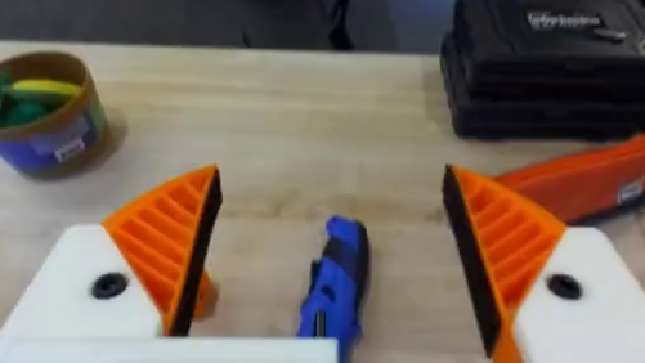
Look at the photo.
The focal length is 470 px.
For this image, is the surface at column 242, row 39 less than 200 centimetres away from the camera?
yes
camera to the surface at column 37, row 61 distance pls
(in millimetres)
About 579 millimetres from the camera.
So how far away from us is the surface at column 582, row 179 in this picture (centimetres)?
44.3 centimetres or so.
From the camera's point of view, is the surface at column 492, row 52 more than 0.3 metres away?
yes
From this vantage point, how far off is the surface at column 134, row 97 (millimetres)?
It's about 664 millimetres away.
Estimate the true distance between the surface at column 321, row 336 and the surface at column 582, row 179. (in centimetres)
Close to 28.4 centimetres.
